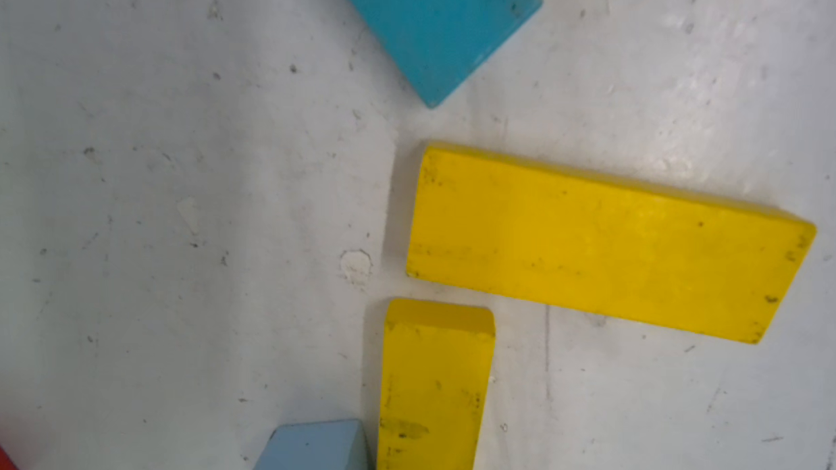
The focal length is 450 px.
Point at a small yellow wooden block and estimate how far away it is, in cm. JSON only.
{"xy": [439, 340], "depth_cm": 11.7}
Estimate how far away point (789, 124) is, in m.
0.10
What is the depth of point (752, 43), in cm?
9.8
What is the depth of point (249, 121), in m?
0.11
